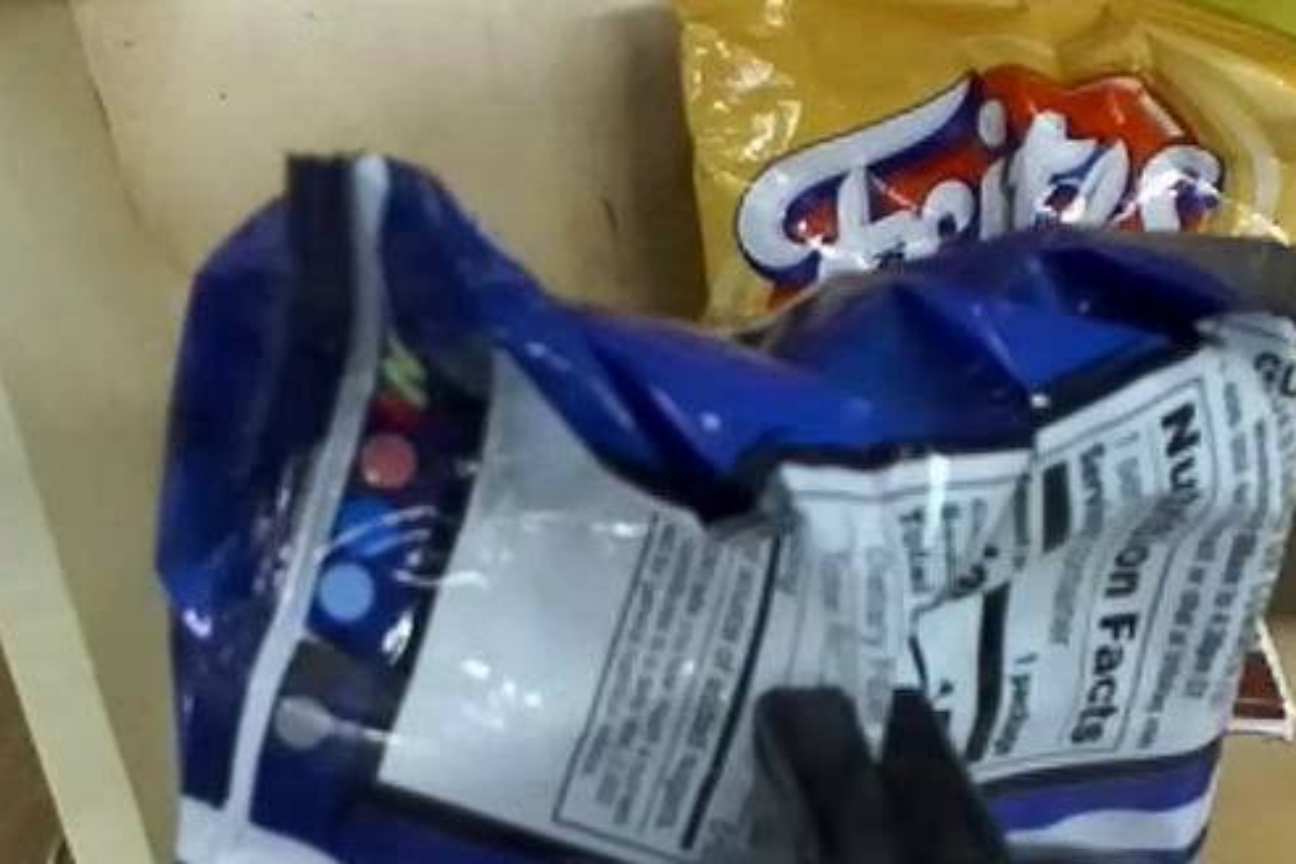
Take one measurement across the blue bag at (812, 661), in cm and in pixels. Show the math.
True size ~ 9.6 cm
Edge pixels: (170, 599), (1230, 702)
Apparent size = sqrt((1230 - 170)**2 + (702 - 599)**2) = 1065 px
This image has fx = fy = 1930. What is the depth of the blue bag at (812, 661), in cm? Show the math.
Depth = focal length * true size / apparent size = 1930 * 9.6 / 1065 = 17.4 cm
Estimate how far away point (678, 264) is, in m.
0.351
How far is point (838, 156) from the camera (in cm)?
31.3
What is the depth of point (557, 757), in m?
0.165
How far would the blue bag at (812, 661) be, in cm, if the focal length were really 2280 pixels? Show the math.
Depth = focal length * true size / apparent size = 2280 * 9.6 / 1065 = 20.6 cm
